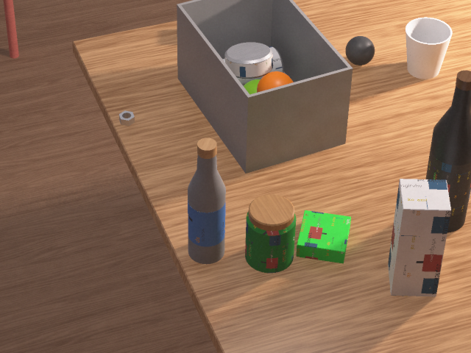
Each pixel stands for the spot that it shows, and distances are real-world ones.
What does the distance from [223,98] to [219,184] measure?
29.7 centimetres

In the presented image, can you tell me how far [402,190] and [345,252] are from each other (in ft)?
0.671

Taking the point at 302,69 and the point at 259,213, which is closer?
the point at 259,213

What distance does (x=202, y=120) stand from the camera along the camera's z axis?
7.944ft

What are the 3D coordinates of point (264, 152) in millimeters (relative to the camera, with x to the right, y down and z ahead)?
(51, -42, 2302)

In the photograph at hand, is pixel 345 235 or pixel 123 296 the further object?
pixel 123 296

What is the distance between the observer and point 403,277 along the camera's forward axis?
2073mm

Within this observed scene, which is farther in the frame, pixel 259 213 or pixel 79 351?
pixel 79 351

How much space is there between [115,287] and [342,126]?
115.7 centimetres

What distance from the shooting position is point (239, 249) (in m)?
2.173

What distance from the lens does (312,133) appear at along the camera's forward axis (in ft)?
7.629

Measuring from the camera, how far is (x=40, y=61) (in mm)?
4031

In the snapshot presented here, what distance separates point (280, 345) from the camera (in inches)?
79.52

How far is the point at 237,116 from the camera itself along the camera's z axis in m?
2.274

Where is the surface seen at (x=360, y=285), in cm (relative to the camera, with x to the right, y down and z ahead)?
(20.0, 17.5, 211.7)

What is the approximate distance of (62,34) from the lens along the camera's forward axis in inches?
162.96

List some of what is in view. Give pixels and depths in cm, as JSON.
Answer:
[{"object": "bottle", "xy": [206, 207], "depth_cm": 206.2}]

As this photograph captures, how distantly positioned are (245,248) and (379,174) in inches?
12.64
